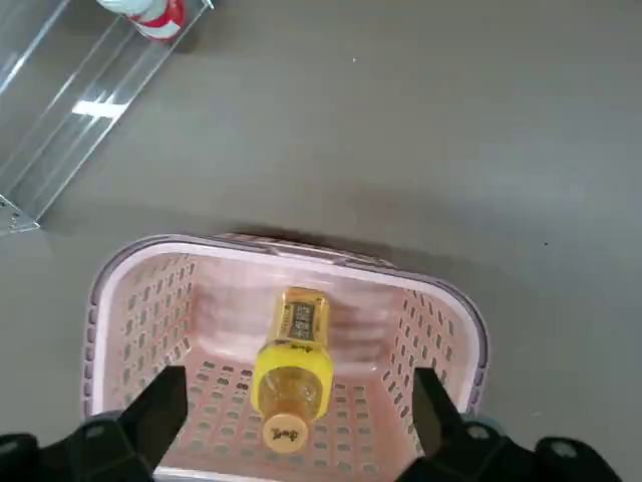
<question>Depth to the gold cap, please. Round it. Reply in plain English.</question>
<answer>That's 25 centimeters.</answer>
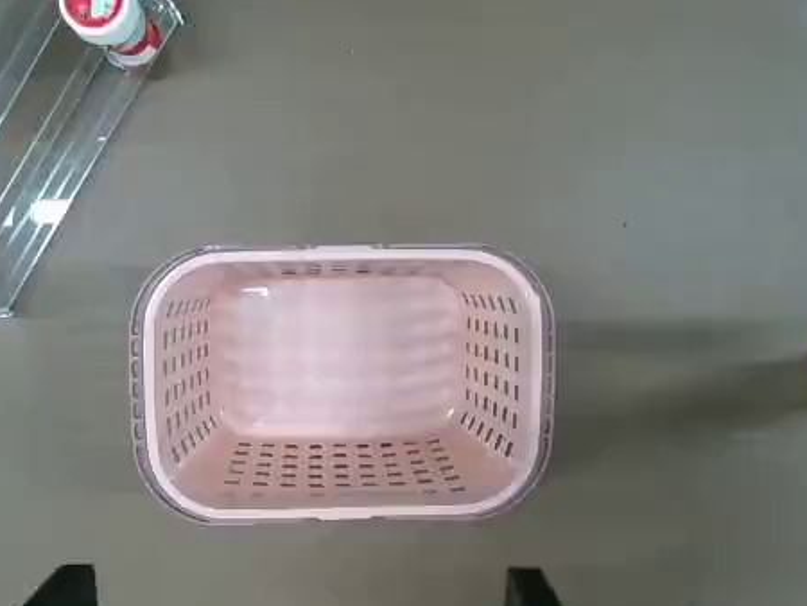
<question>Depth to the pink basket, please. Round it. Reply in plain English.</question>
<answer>That's 67 centimeters.</answer>
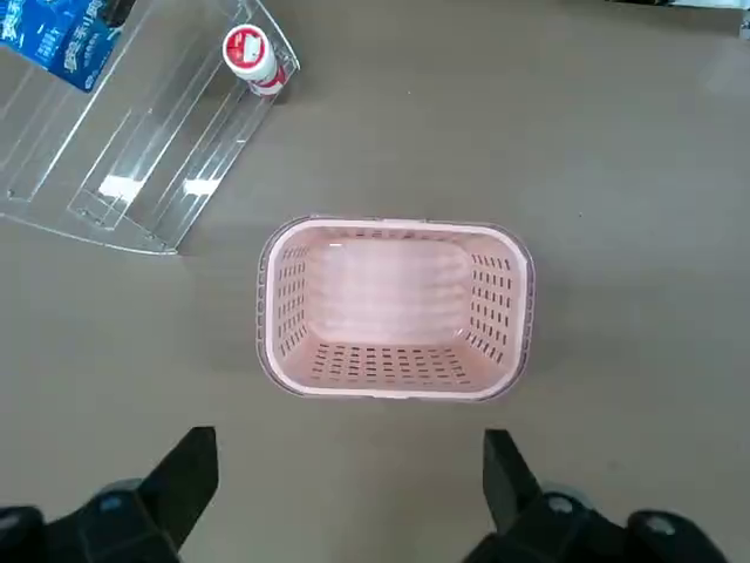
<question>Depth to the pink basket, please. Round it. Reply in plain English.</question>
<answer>That's 67 centimeters.</answer>
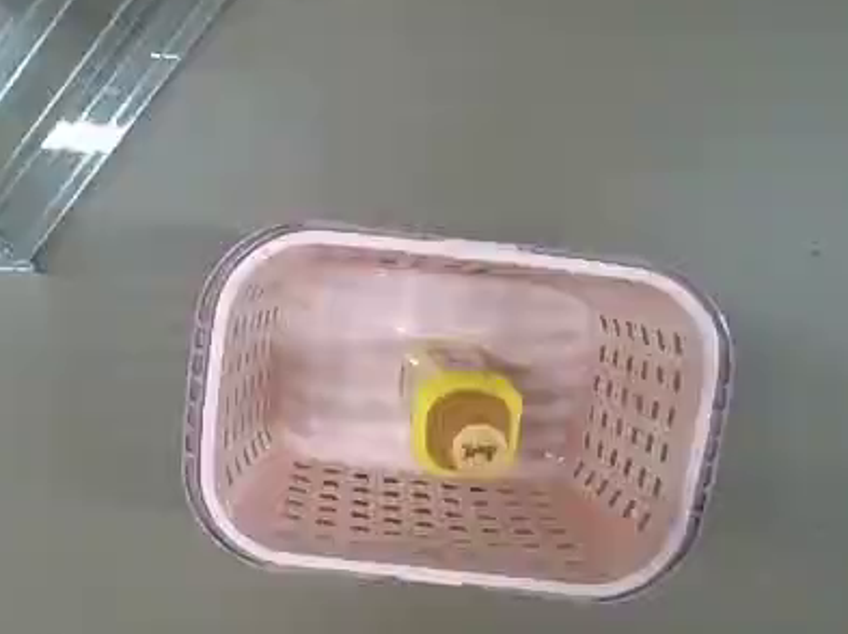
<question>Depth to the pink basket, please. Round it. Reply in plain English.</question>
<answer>That's 61 centimeters.</answer>
